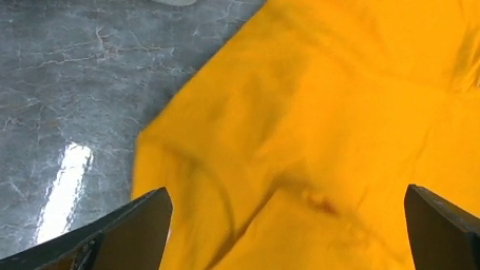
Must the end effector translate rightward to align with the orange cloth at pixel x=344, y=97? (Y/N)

Y

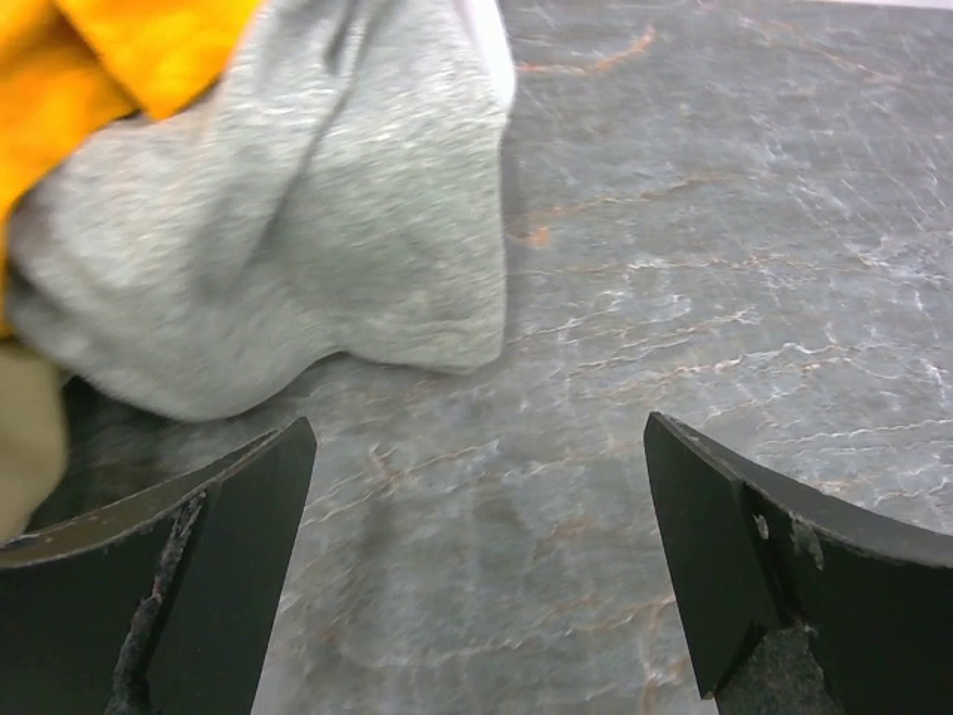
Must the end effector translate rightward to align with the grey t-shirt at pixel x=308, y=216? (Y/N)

N

